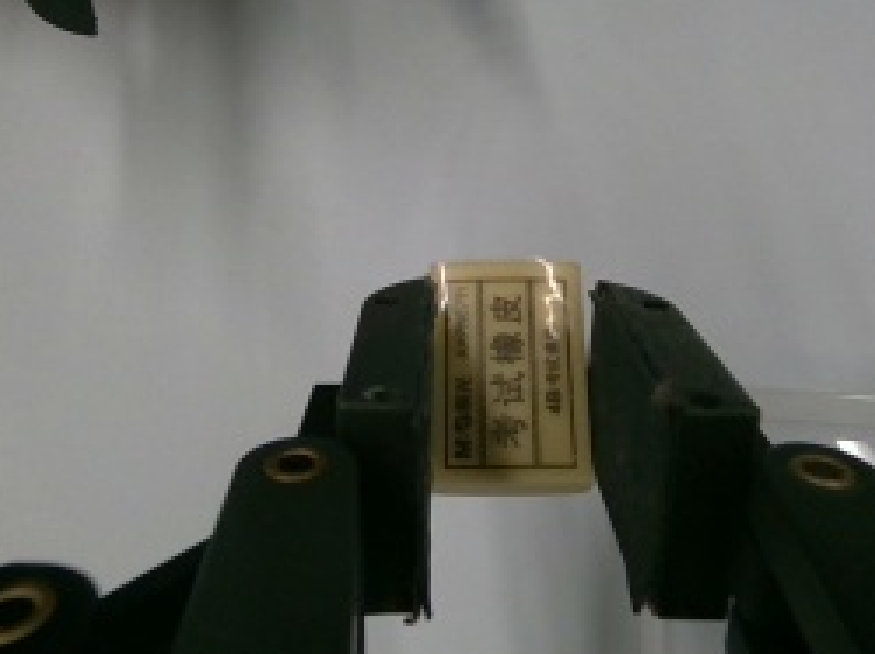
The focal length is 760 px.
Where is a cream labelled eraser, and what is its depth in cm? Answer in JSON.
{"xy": [512, 424], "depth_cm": 8.6}
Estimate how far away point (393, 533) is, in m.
0.070
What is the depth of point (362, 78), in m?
0.244
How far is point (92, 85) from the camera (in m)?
0.251
